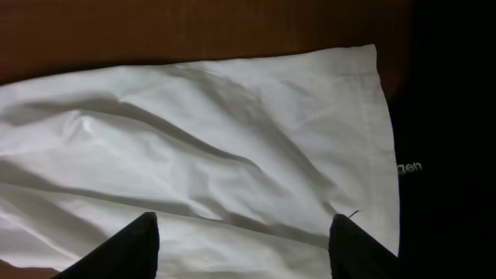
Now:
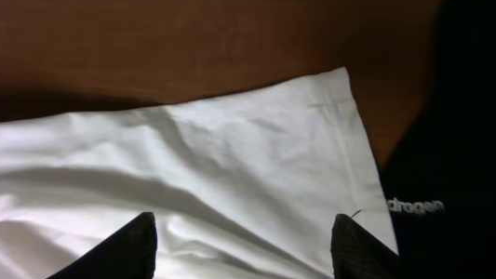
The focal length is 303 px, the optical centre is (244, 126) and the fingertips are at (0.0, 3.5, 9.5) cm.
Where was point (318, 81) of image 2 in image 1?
[349, 53]
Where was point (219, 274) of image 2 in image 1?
[228, 234]
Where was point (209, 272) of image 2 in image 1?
[220, 232]
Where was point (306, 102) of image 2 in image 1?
[335, 71]
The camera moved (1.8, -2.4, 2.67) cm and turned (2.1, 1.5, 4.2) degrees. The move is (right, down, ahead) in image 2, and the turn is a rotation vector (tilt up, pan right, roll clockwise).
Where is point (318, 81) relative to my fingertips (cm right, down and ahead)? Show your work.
Same point in image 1: (349, 53)
Lens distortion: small
Without the rotation = (349, 53) rotated by (-2.1, -1.5, -4.2) degrees = (334, 58)
Disparity in y = 58 - 81 = -23 px
Pixels from centre = 58 - 126 = -68 px
Depth = (focal length · move down - pixels from centre · move ahead) / disparity = (303 · (-2.4) - (-68) · 2.67) / (-23) = (-727.2 - (-181.56)) / (-23) = -545.64 / (-23) = 23.7 cm
Right of the camera = (x - centre x) · depth / focal length = (318 - 244) · 23.7 / 303 = 5.8 cm
Down from the camera = (y - centre y) · depth / focal length = (81 - 126) · 23.7 / 303 = -3.5 cm
Offset = (right, down, depth) - fingertips = (5.8, -3.5, 23.7) - (0.0, 3.5, 9.5) = (5.8, -7.0, 14.2) cm
Is that point where the fingertips would close? no
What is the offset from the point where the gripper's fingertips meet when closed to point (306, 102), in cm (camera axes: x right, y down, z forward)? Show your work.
Same point in image 1: (335, 71)
Lens distortion: small
Without the rotation = (335, 71) rotated by (-2.1, -1.5, -4.2) degrees = (322, 77)
Disparity in y = 77 - 102 = -25 px
Pixels from centre = 77 - 126 = -49 px
Depth = (focal length · move down - pixels from centre · move ahead) / disparity = (303 · (-2.4) - (-49) · 2.67) / (-25) = (-727.2 - (-130.83)) / (-25) = -596.37 / (-25) = 23.9 cm
Right of the camera = (x - centre x) · depth / focal length = (306 - 244) · 23.9 / 303 = 4.9 cm
Down from the camera = (y - centre y) · depth / focal length = (102 - 126) · 23.9 / 303 = -1.9 cm
Offset = (right, down, depth) - fingertips = (4.9, -1.9, 23.9) - (0.0, 3.5, 9.5) = (4.9, -5.4, 14.4) cm
Is that point where the fingertips would close? no
